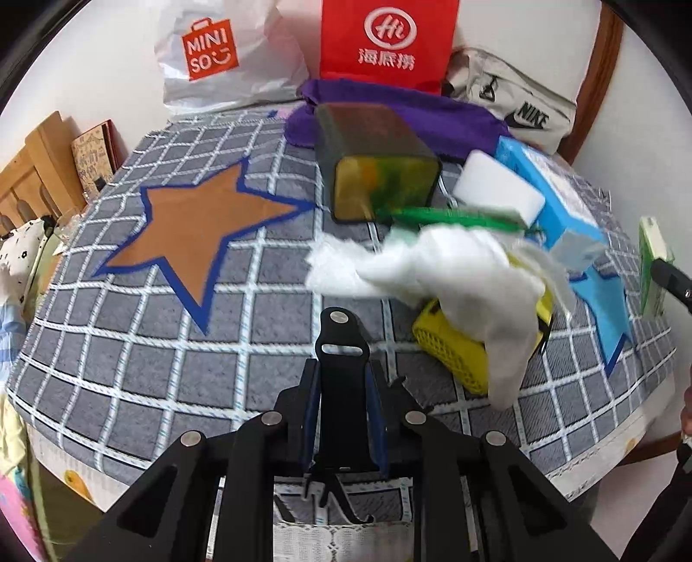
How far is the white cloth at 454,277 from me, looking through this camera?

From where the picture was taken, the white cloth at 454,277 is about 4in away.

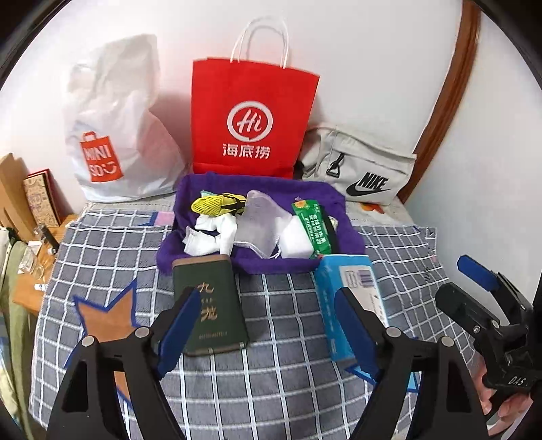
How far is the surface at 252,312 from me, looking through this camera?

From where the picture was taken, the surface at 252,312 is about 11in away.

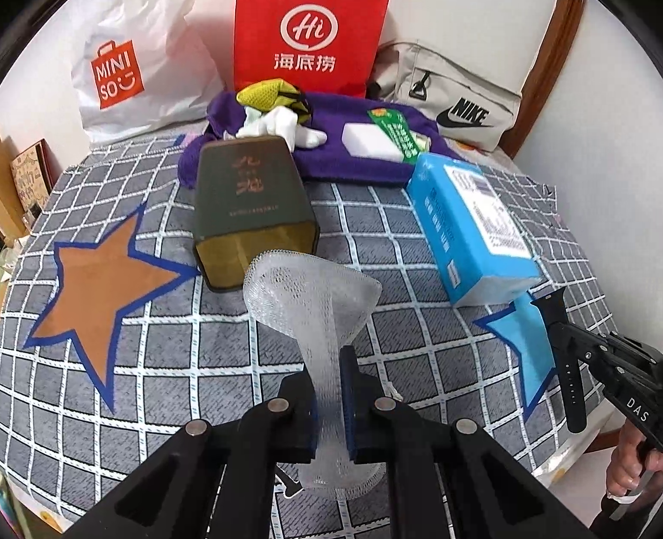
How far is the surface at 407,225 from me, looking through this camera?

From where the picture was taken, the surface at 407,225 is about 10in away.

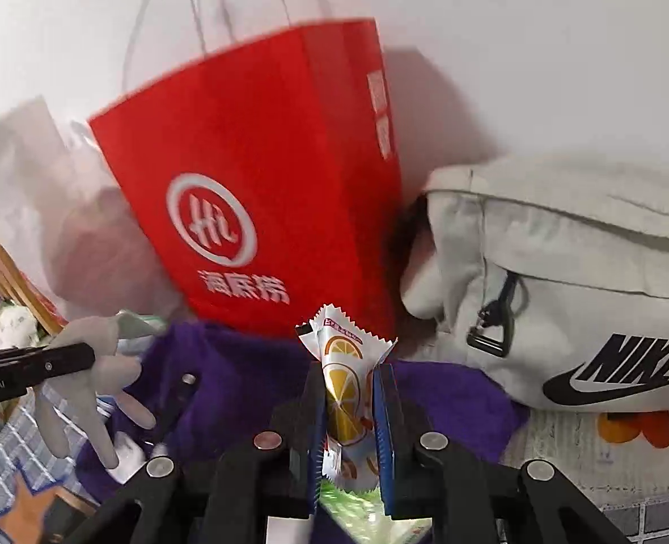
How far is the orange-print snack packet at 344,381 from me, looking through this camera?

From where the picture was taken, the orange-print snack packet at 344,381 is about 5in away.

